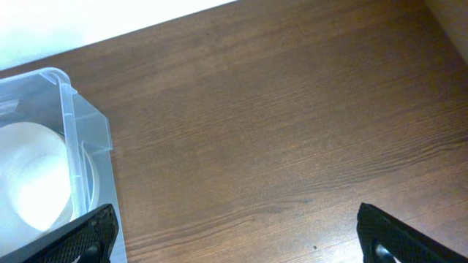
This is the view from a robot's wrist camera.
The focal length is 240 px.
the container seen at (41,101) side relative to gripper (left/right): left
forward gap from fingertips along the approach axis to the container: 0.249 m
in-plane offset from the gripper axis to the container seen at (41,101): 0.274 m to the left and 0.030 m down
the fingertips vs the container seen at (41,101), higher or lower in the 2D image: lower
